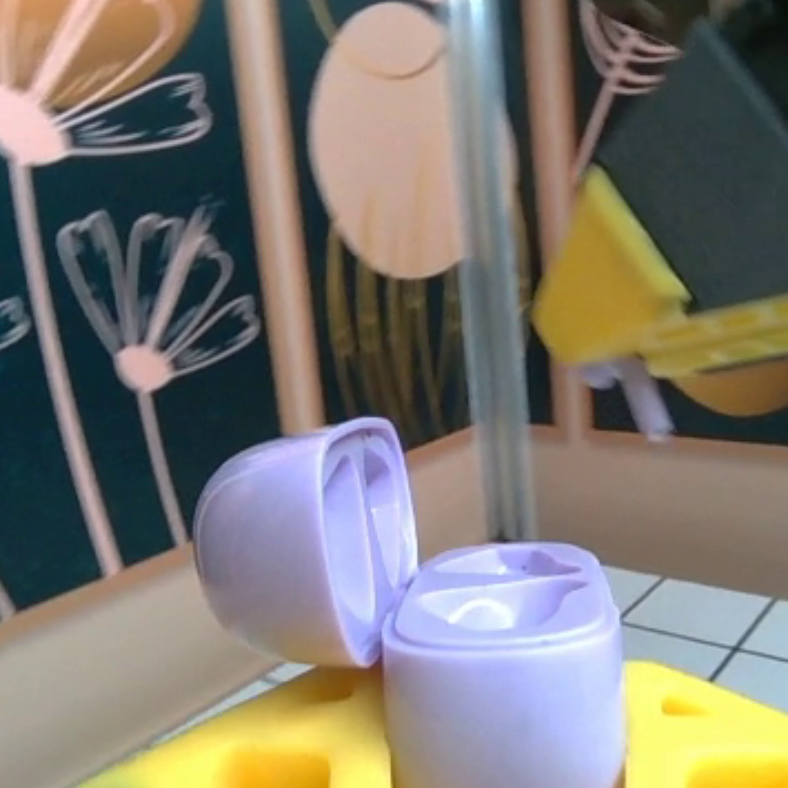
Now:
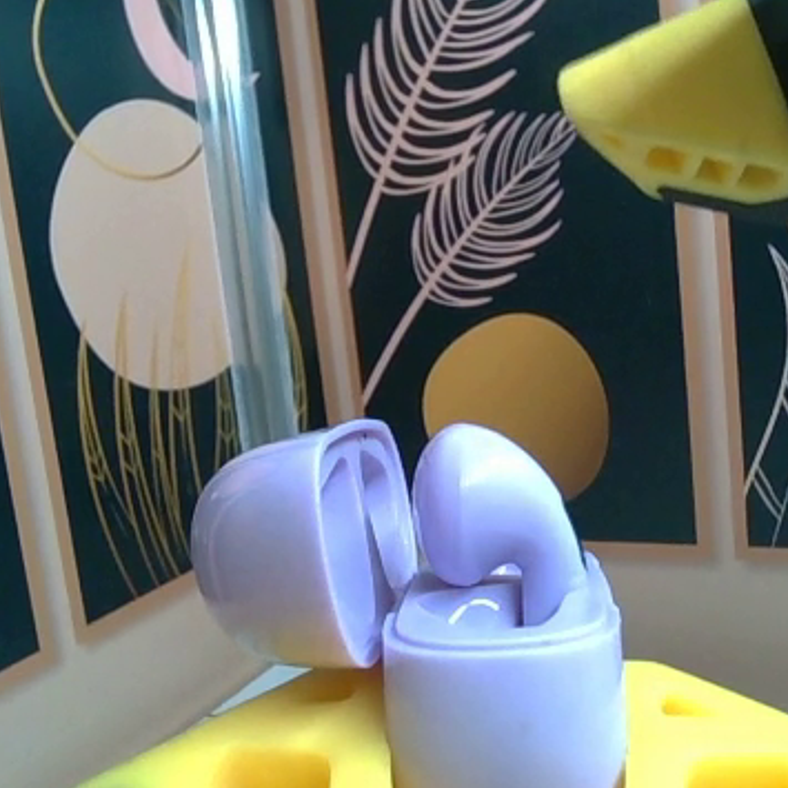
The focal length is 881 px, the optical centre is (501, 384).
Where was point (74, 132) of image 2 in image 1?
[332, 32]
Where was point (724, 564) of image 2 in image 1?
out of view
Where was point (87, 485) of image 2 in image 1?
[333, 358]
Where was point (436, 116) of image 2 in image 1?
hidden
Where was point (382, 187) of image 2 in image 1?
[615, 87]
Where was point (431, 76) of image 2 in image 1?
out of view
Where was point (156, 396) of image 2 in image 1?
[395, 283]
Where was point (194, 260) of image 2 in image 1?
[432, 158]
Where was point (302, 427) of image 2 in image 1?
[523, 322]
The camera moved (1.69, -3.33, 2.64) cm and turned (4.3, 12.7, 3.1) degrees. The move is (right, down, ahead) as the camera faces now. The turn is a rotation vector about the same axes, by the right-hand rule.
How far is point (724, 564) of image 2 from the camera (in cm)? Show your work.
In image 1: out of view, so can't triangulate
Estimated depth ≈ 73.5 cm
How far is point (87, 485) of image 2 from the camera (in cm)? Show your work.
In image 1: (333, 358)
Lens distortion: small
With the camera's turn undone = (333, 358) rotated by (-4.3, -12.7, -3.1) degrees = (118, 440)
Parallax in y = 440 − 485 = -45 px
Pixels from centre = 440 − 384 = 56 px
Depth = (focal length × move down − pixels from centre × move ahead) ÷ parallax = (881 × (-3.33) − 56 × 2.64) ÷ (-45) = (-2933.73 − 147.84) ÷ (-45) = -3081.57 ÷ (-45) = 68.5 cm
